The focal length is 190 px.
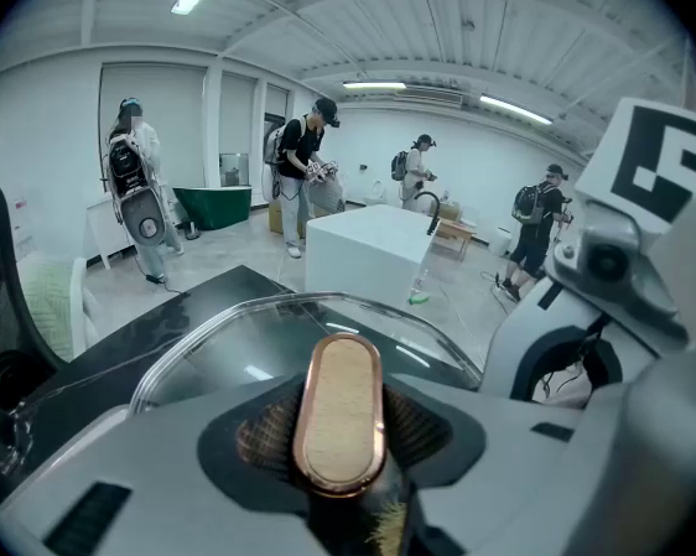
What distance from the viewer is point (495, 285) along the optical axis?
2.004 metres

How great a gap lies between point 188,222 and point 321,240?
2260 mm

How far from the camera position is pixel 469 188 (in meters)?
3.189

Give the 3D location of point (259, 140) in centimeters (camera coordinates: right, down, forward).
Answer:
(-160.8, -256.9, 279.1)

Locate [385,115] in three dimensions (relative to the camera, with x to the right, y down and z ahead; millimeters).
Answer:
(856, -3555, 3310)

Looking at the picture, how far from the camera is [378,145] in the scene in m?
3.700

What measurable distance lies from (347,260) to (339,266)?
72 mm

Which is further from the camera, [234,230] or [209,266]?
[234,230]

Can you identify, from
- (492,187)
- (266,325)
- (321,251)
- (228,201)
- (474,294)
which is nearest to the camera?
(266,325)

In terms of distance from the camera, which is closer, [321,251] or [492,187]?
[321,251]

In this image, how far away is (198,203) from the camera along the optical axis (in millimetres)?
1949

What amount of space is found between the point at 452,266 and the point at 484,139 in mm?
2899

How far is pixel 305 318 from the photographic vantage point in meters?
0.204

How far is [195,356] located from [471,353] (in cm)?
147.2

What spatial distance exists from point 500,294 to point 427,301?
3.811 feet

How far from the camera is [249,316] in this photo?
0.599 ft

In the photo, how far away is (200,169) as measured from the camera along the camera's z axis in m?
2.224

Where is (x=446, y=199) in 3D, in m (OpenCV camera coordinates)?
(2.033, -1.613, 3.458)

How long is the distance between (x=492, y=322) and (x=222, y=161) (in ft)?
14.065

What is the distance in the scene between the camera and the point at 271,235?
231.0cm

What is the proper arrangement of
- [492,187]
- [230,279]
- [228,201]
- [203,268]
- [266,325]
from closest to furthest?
[266,325], [230,279], [203,268], [228,201], [492,187]

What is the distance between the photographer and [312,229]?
43.60 inches

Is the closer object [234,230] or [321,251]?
[321,251]
